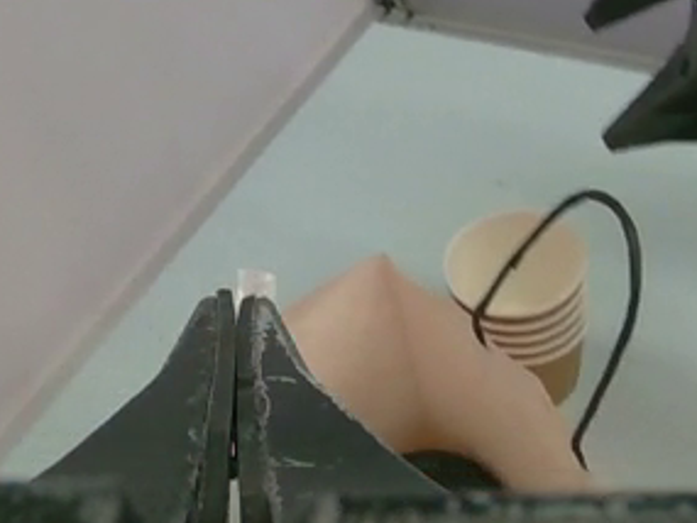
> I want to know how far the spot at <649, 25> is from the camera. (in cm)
94.8 centimetres
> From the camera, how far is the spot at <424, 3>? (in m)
1.091 metres
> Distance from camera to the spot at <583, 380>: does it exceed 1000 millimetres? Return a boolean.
false
